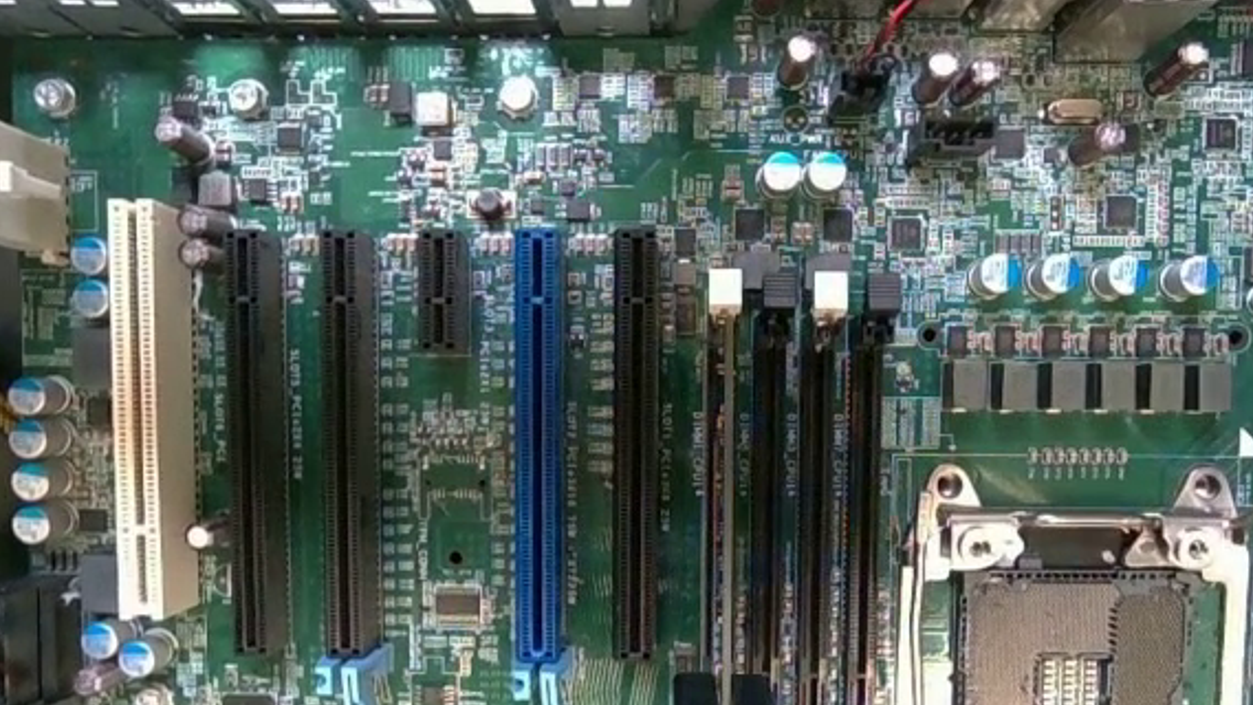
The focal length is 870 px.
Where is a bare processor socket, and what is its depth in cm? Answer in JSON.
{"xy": [1071, 679], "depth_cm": 18.9}
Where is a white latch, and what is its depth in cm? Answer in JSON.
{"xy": [723, 289], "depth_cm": 16.9}
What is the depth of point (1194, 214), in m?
0.184
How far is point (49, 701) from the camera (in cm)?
18.0
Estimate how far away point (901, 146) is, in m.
0.185
